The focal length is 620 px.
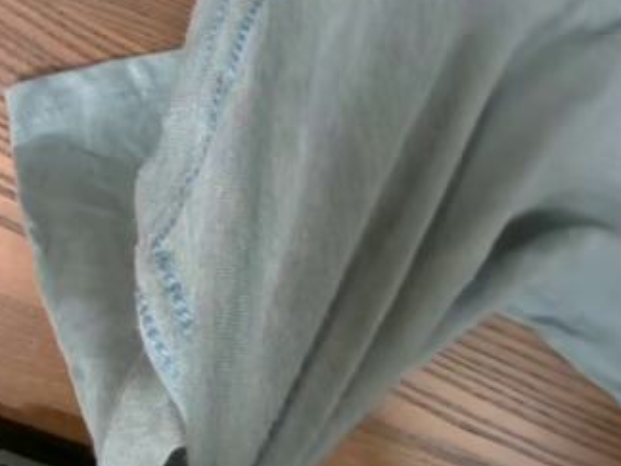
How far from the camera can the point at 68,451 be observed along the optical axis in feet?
1.146

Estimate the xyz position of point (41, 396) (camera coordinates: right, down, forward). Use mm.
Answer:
(-157, 95, 342)

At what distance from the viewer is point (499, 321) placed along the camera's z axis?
1.156 ft

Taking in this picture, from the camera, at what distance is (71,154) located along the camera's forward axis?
0.930 feet

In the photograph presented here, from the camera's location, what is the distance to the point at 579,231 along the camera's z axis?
11.26 inches

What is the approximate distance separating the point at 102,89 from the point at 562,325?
0.831ft

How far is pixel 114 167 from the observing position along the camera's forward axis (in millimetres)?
286

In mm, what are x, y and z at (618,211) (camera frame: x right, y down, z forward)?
(131, -9, 290)

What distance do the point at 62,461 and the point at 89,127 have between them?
195 millimetres

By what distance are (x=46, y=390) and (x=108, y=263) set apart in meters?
0.100

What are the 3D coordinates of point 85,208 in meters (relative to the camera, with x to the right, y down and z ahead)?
(-0.110, -0.012, 0.292)

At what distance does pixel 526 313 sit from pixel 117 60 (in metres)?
0.235

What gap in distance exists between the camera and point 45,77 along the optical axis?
0.270 metres

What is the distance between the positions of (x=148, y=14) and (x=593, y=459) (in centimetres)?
36.2

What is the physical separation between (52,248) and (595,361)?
0.964ft

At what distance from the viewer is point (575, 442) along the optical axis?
0.395 metres

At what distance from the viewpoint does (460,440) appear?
1.264 ft

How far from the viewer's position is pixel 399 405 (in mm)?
370
